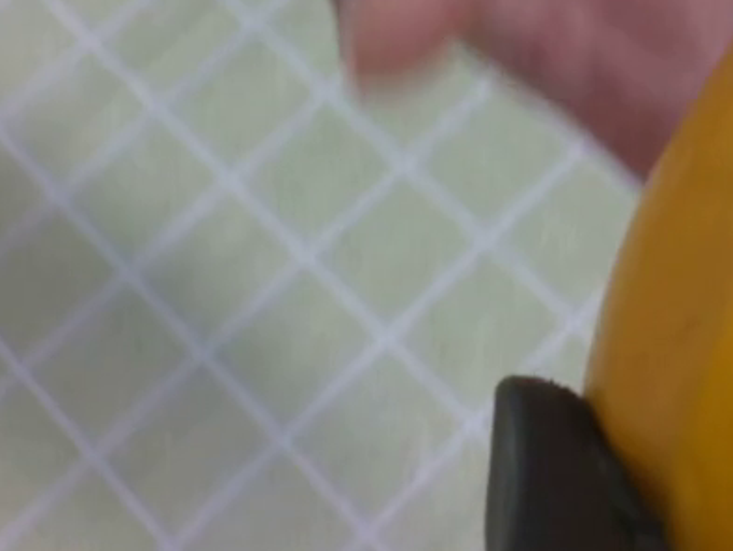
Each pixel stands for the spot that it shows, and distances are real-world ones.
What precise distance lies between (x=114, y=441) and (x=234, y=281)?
68 mm

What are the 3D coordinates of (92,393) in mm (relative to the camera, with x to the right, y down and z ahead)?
(-93, 40, 382)

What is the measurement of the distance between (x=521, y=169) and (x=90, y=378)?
168 mm

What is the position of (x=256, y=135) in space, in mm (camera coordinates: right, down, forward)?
(-40, -52, 414)

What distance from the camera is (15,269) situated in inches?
15.69

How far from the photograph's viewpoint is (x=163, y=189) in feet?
1.336

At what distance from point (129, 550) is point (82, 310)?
0.084 meters

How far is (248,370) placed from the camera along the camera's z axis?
383mm

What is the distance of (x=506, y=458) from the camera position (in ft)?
0.316

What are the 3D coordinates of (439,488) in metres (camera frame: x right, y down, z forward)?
(0.023, 0.068, 0.368)

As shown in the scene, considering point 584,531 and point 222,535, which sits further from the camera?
point 222,535

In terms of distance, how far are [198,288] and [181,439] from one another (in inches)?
2.10

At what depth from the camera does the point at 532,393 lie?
0.112m

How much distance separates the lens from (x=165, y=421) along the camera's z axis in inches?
14.88

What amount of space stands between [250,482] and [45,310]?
96 millimetres

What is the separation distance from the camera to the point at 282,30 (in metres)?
0.429

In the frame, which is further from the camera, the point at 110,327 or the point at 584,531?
the point at 110,327

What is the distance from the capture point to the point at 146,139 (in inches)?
16.32

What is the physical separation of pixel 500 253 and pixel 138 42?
0.160 meters

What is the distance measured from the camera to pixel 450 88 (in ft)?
1.369
